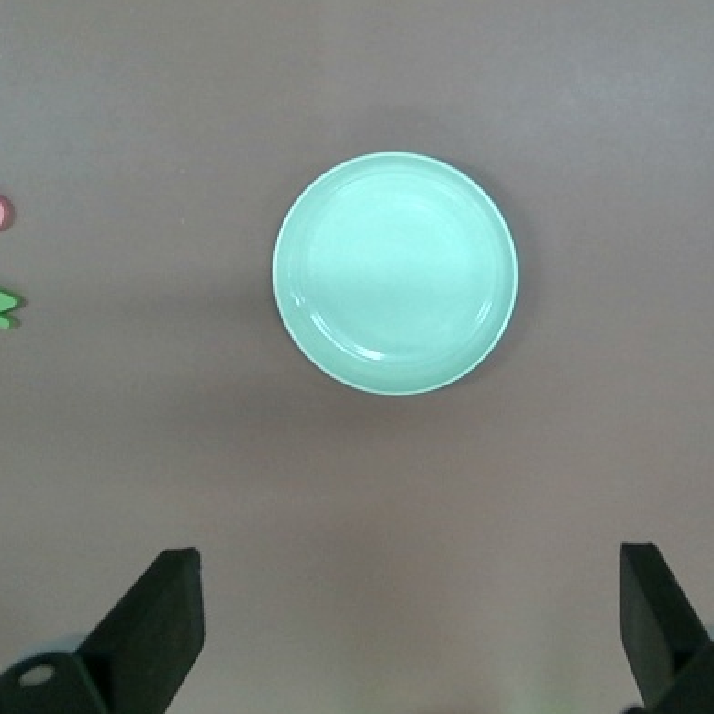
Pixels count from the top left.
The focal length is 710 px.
In the wrist view, the vertical jog that puts the tool tip in line with the mint plate at pixel x=397, y=274 is 3.1 centimeters up.
The side of the gripper that the mint plate at pixel x=397, y=274 is on is the left.
In the gripper's forward direction, the gap from the tips to the mint plate at pixel x=397, y=274 measures 43.8 centimeters.
